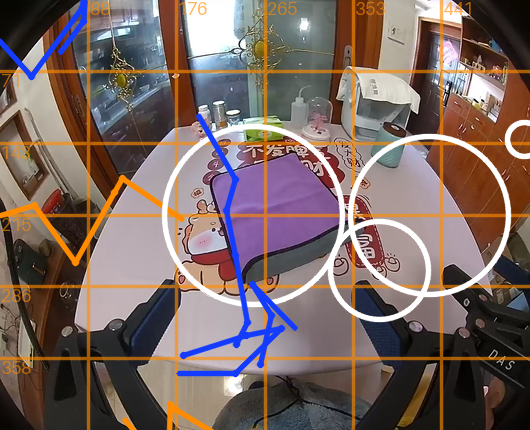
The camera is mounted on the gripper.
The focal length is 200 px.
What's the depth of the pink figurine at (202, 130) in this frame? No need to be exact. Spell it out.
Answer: Sixty-seven centimetres
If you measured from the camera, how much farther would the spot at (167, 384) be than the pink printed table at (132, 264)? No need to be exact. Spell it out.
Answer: Thirty-eight centimetres
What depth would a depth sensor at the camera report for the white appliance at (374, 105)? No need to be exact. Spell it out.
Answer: Fifty-nine centimetres
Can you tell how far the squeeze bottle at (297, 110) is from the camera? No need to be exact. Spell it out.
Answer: Seventy centimetres
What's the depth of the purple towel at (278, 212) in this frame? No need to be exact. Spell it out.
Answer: Forty-seven centimetres
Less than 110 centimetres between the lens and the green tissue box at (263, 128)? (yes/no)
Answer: Yes
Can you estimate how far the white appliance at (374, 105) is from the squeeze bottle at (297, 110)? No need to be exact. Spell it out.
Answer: Thirty centimetres
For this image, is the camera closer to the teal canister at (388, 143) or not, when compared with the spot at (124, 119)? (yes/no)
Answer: Yes
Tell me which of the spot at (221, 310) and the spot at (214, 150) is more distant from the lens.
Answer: The spot at (214, 150)
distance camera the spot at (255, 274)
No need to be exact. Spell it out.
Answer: Thirty-six centimetres
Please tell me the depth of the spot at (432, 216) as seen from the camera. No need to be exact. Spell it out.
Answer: Forty-six centimetres
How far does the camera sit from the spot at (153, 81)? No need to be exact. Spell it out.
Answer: Sixty-eight centimetres
